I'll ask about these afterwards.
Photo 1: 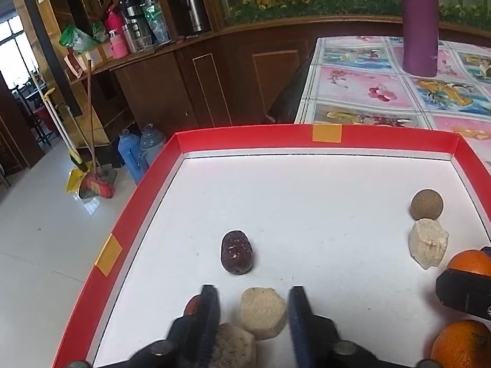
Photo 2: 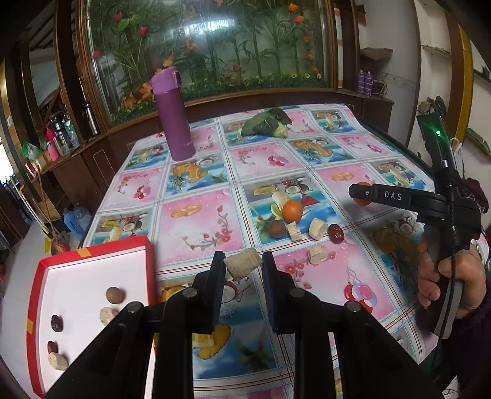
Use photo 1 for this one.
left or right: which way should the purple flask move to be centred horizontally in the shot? left
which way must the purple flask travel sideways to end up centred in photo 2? right
